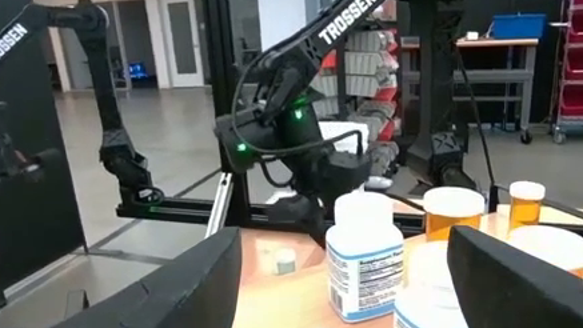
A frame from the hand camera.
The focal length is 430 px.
Do we move right or left to line up with the white cap at pixel <455, 202>? right
What's the remaining forward stroke to the white bottle at pixel <363, 235> in cm? 15.3 cm
How far forward, along the gripper's axis, is the white cap at pixel <455, 202> from the tips of the jaws in cm? 20.3 cm
do i go right to grab the white bottle at pixel <363, 235>? (yes/no) yes
